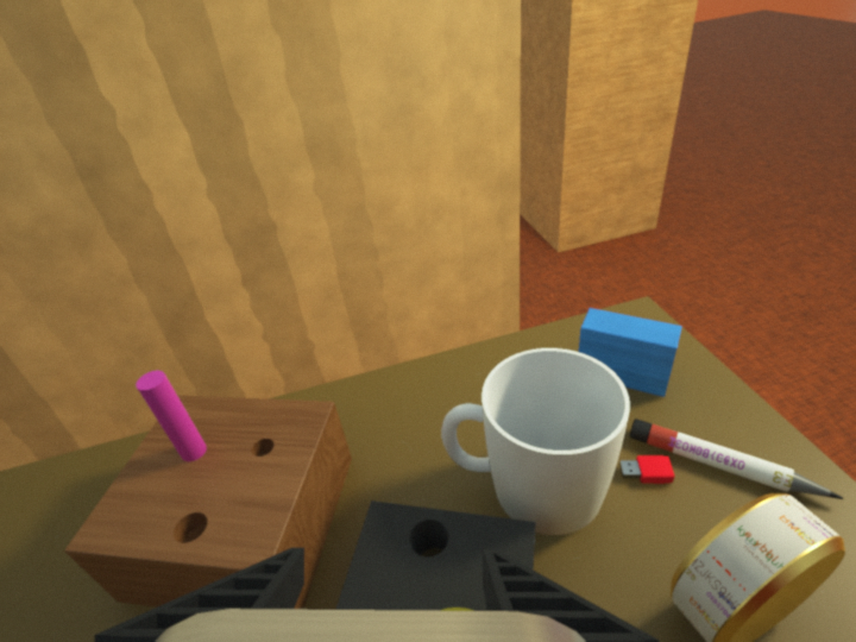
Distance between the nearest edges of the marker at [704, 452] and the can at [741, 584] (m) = 0.054
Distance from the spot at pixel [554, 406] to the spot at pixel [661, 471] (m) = 0.084
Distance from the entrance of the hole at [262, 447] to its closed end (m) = 0.012
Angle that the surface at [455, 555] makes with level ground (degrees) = 0
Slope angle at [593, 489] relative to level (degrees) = 86
